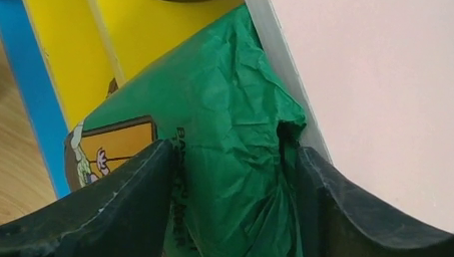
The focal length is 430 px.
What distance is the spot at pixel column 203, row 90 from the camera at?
Around 14.1 cm
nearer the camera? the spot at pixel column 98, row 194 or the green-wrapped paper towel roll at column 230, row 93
The spot at pixel column 98, row 194
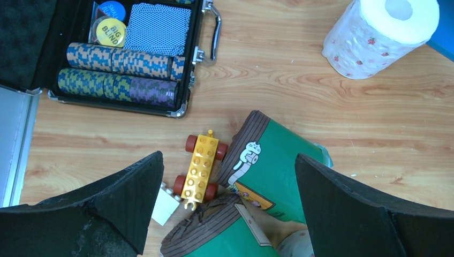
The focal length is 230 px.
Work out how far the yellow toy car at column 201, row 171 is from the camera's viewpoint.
Around 33.8 cm
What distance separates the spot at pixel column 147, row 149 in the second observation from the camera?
Around 36.8 cm
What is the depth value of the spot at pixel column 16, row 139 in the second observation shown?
Around 40.3 cm
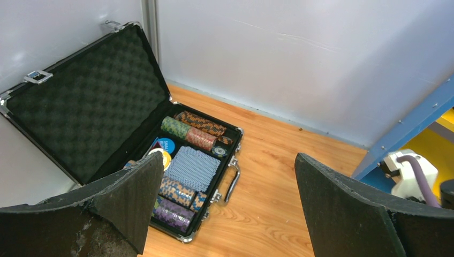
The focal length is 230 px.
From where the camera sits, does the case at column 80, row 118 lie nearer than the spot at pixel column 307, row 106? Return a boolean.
True
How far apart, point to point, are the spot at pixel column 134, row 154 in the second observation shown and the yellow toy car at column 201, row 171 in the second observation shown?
Around 11.4 cm
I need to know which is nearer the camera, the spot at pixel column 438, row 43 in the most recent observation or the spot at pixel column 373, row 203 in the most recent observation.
The spot at pixel column 373, row 203 in the most recent observation
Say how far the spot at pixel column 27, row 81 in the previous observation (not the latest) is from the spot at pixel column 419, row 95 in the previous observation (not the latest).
Around 63.4 cm
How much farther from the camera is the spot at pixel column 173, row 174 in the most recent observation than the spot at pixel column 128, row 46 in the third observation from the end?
24.1 cm
